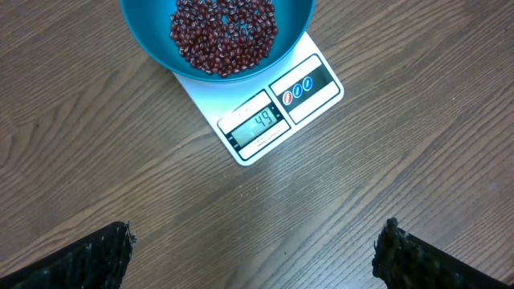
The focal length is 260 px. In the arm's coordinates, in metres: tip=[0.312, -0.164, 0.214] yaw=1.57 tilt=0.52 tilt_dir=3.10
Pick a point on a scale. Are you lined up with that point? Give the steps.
Scale: pixel (265, 120)
Spot straight below the gripper: (253, 184)
Gap right in the picture ≈ 0.013 m
Gap up in the picture ≈ 0.074 m
Picture right, in the arm's axes = (cos(yaw), sin(yaw)) = (cos(1.57), sin(1.57)) = (0.001, 1.000)
Picture up, in the arm's axes = (-sin(yaw), cos(yaw)) = (-1.000, 0.001)
Move = gap right * picture right + gap up * picture up = 0.013 * (0.001, 1.000) + 0.074 * (-1.000, 0.001) = (-0.074, 0.013) m
Target = tip + move = (0.312, -0.164) + (-0.074, 0.013) = (0.238, -0.151) m
Distance to move = sqrt((-0.074)^2 + 0.013^2) = 0.075 m
Lined up (within 0.02 m)? 0.075 >= 0.02, so no
